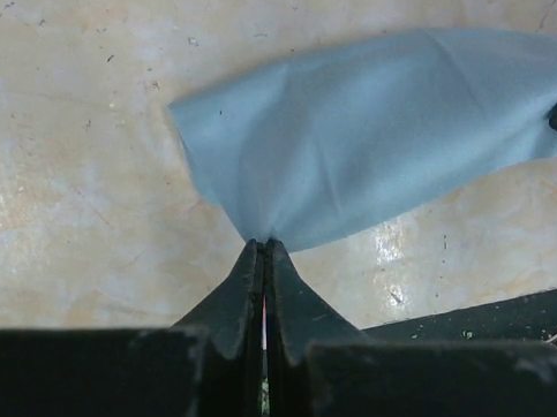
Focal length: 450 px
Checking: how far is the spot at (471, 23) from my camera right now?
roughly 18.8 cm
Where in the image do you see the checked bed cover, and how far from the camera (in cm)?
not visible
